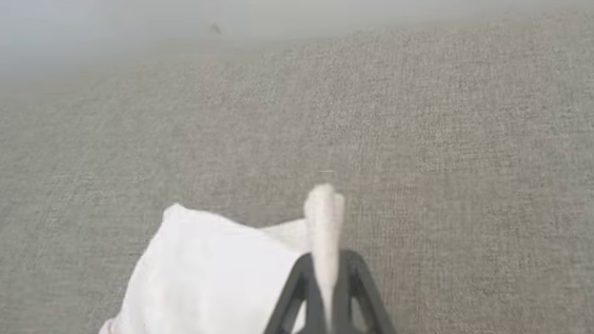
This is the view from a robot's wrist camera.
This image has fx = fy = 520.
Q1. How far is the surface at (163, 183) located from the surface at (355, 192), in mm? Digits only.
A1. 91

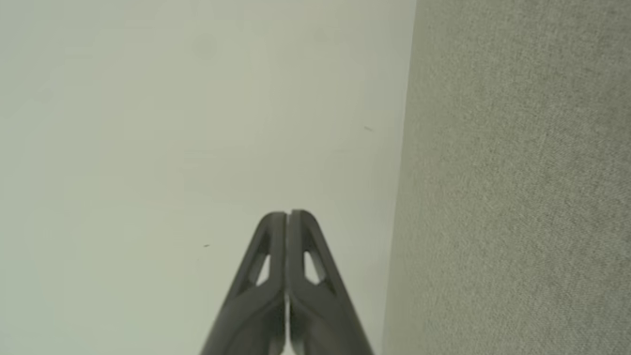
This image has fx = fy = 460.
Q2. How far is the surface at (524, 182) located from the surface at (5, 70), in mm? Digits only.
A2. 609

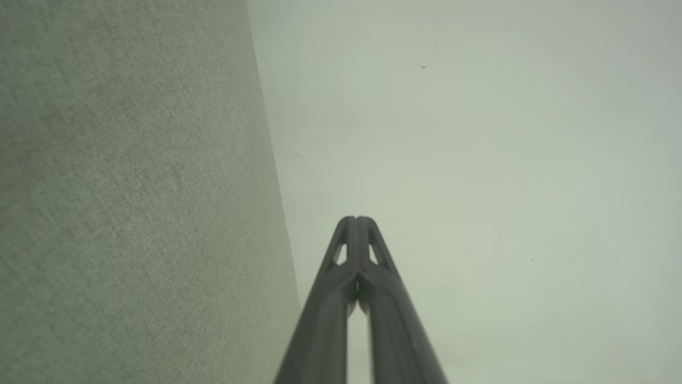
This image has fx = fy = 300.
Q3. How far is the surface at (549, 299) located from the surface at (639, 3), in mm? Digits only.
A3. 715

